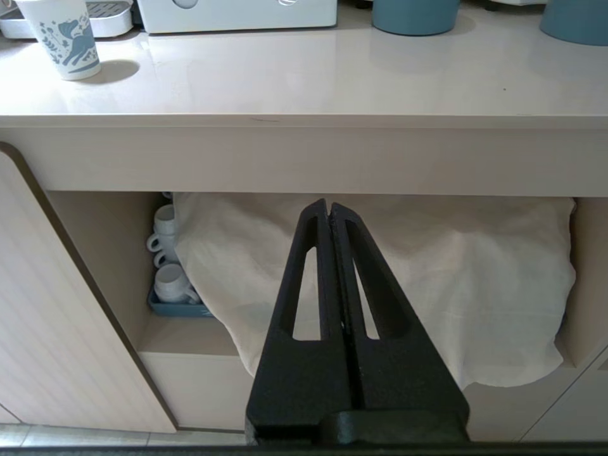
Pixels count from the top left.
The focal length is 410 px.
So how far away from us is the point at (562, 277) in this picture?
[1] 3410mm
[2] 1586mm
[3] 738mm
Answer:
[3] 738mm
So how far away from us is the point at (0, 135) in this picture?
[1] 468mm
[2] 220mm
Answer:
[1] 468mm
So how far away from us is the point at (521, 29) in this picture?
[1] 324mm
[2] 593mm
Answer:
[2] 593mm
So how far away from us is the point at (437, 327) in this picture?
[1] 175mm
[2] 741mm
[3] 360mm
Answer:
[2] 741mm
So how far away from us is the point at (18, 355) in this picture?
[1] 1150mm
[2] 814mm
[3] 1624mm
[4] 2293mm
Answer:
[2] 814mm
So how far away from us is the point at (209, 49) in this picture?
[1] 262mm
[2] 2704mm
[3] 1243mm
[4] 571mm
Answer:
[4] 571mm
